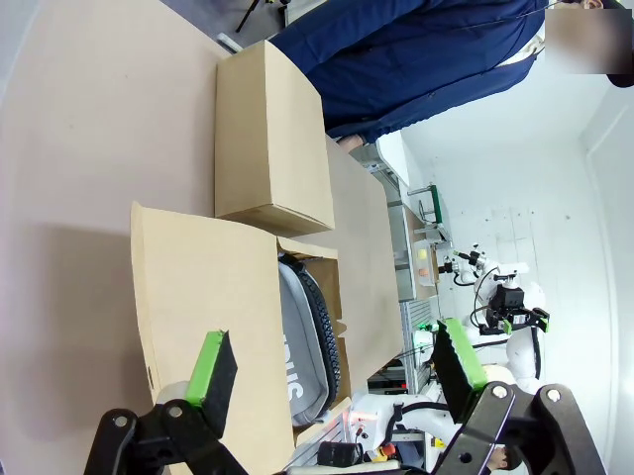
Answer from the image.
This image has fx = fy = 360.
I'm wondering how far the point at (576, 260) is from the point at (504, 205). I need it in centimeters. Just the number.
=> 94.7
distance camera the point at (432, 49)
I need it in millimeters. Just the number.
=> 694
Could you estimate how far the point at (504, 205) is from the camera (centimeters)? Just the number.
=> 327.9
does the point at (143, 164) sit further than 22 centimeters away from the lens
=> Yes.
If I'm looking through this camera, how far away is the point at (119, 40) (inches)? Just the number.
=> 11.9
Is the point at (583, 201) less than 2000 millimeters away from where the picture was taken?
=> No.
